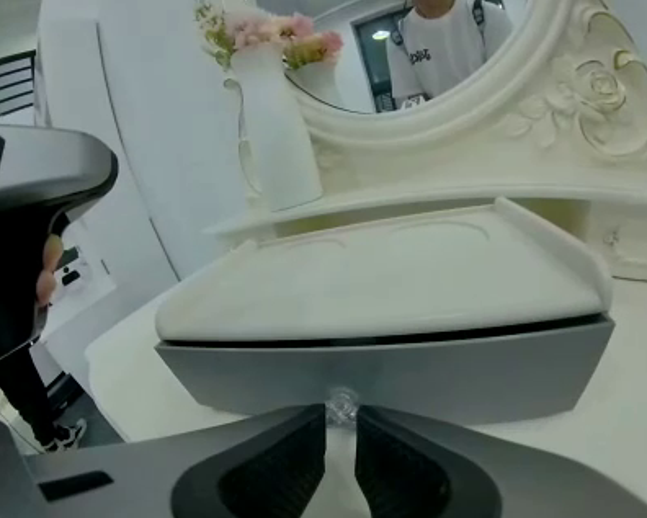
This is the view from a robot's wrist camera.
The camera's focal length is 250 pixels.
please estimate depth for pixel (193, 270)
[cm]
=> ~95.3 cm
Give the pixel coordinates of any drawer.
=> (383, 294)
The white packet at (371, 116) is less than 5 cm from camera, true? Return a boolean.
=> white packet not visible
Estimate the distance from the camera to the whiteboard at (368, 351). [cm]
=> not in view
